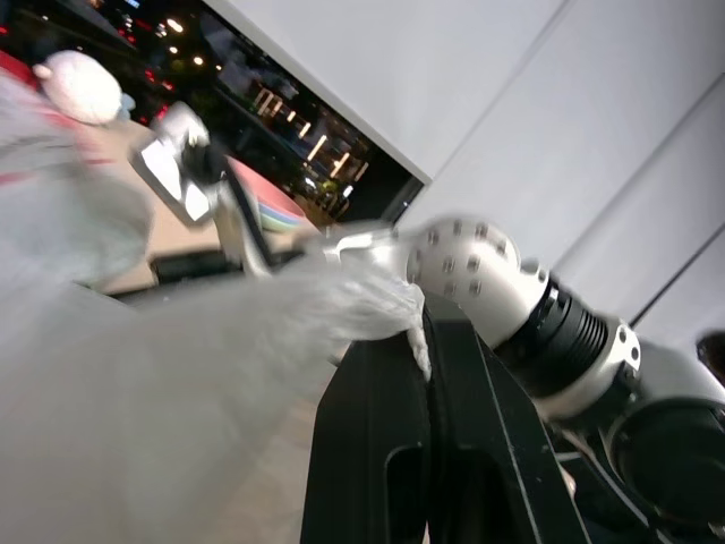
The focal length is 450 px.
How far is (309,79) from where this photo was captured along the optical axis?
39.08 inches

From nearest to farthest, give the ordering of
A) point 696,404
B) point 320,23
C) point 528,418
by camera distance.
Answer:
point 528,418, point 696,404, point 320,23

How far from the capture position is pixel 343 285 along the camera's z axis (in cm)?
7.0

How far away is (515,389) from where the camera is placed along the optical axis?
6.6 cm

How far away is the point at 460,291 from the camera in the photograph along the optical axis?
0.710 feet

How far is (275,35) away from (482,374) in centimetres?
101.8

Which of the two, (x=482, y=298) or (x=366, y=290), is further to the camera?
(x=482, y=298)

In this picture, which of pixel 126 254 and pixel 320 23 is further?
pixel 320 23

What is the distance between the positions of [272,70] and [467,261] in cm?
93.4

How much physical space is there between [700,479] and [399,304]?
219mm

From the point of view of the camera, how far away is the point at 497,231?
0.223 meters

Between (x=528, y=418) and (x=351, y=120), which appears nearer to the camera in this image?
(x=528, y=418)

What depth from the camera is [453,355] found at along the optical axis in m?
0.068

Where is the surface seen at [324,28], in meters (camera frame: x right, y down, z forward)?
(-0.084, -0.526, 0.954)

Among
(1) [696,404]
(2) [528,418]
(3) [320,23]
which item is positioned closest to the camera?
(2) [528,418]

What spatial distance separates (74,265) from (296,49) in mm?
877

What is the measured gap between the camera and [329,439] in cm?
6.1

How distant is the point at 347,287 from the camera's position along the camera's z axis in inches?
2.75

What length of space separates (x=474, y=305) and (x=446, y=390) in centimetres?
15.9

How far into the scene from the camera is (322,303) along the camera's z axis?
0.073m

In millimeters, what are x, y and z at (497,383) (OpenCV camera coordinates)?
(20, 16, 66)

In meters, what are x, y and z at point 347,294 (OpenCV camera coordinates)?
(-0.003, 0.003, 0.070)

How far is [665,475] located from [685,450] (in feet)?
0.053
